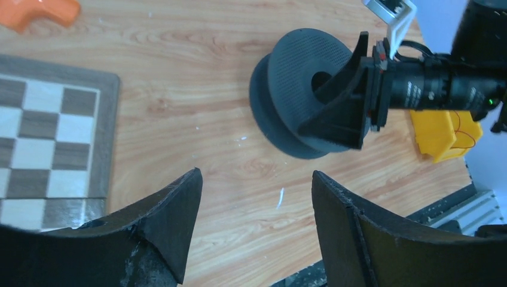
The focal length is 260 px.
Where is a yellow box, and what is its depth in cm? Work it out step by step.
Location: (448, 131)
Edge pixels: (415, 136), (480, 136)
Size in pixels = 480 − 415 = 65 px
Actual size ≈ 13.6 cm
Depth = focal length × actual size / size in pixels = 260 × 13.6 / 65 = 54.4 cm
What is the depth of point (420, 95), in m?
0.27
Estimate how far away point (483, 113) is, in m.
0.27
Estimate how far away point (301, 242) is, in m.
0.39
